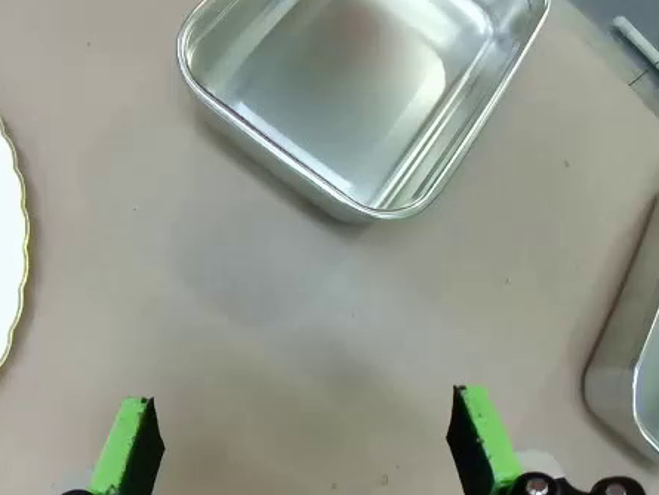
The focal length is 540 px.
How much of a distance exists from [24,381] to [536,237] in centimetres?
28.0

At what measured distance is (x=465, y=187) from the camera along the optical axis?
0.932 ft

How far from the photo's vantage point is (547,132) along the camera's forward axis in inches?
11.89

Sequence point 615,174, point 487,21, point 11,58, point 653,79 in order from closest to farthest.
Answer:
point 11,58
point 487,21
point 615,174
point 653,79

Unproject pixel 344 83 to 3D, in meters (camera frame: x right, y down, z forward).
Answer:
(0.009, -0.086, 0.273)

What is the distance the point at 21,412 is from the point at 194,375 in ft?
0.291

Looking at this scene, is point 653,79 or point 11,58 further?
point 653,79

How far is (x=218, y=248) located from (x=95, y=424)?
0.104 meters

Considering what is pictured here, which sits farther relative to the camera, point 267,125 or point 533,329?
point 533,329

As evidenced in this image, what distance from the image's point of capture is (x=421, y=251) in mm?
273

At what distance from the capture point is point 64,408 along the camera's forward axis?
22.3 centimetres

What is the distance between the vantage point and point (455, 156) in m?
0.224

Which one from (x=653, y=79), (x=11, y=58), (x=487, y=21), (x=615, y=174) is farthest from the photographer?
(x=653, y=79)

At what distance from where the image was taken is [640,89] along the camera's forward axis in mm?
1500

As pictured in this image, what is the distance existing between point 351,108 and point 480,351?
0.471ft

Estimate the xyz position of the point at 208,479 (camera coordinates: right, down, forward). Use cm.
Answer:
(-5.6, 11.0, 23.3)

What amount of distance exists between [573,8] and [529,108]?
60.25 inches

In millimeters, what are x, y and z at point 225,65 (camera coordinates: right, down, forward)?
(-50, -90, 251)

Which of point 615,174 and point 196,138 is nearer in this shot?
point 196,138

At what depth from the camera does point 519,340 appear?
279 mm

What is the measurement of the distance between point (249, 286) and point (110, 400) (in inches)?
3.40

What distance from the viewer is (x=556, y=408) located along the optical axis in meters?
0.279

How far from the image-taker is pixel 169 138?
25.3cm
